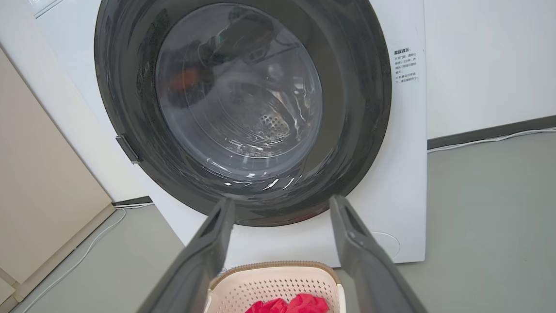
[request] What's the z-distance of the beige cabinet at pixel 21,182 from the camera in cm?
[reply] 100.9 centimetres
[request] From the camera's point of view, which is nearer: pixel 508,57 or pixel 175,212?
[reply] pixel 175,212
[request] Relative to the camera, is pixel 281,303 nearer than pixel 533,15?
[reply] yes
